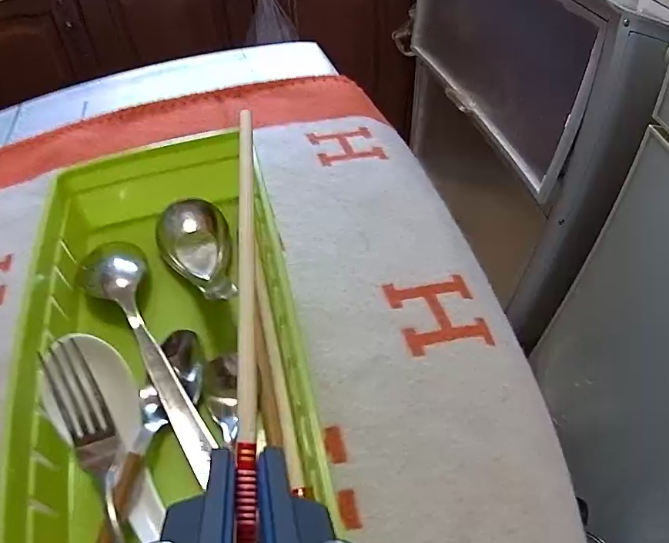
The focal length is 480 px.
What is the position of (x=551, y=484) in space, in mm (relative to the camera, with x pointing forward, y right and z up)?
(176, 99, -87)

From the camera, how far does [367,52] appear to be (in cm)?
104.9

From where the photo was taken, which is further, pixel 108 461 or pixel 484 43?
pixel 484 43

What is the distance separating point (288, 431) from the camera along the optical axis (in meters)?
0.159

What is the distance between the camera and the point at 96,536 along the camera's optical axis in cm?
14.9

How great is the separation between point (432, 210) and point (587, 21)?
0.426m

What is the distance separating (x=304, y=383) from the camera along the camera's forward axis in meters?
0.154

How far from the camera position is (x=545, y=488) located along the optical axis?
0.571ft

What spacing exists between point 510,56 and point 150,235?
652 millimetres

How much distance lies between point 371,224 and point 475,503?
16.2 cm

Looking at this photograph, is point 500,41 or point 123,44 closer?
point 500,41

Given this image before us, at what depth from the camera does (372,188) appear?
0.296m

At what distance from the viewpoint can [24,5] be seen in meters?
0.732

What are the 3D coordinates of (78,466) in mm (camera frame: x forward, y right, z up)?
(167, -108, -82)

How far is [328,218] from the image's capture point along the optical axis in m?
0.277

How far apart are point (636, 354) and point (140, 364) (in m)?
0.561

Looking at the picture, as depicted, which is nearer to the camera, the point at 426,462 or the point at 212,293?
the point at 426,462

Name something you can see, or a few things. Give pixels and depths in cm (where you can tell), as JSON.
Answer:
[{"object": "green tray", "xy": [127, 179], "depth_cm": 25.5}, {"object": "fork", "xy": [81, 410], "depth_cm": 16.3}, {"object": "pale chopstick", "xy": [246, 271]}]
